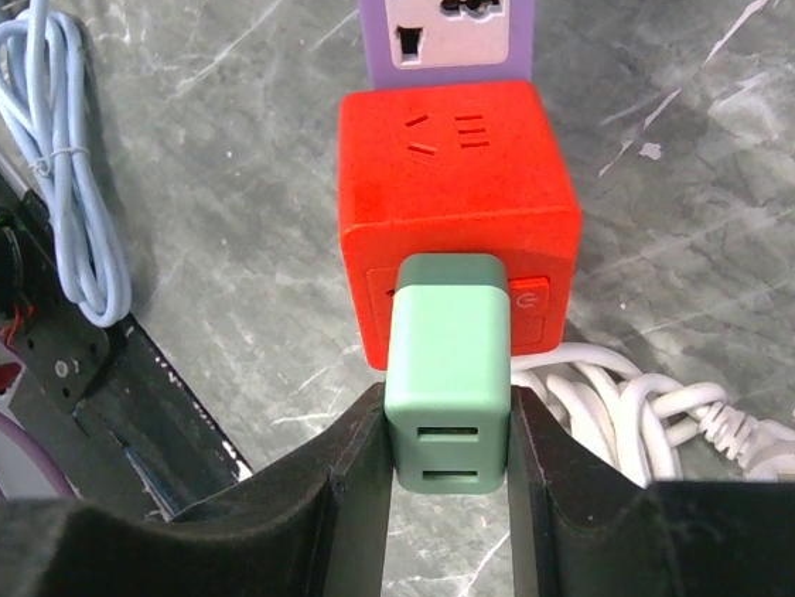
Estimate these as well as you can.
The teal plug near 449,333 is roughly 2.5 cm across.
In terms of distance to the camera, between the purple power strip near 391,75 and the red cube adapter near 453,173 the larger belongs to the purple power strip.
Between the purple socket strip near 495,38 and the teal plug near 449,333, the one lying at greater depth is the purple socket strip.
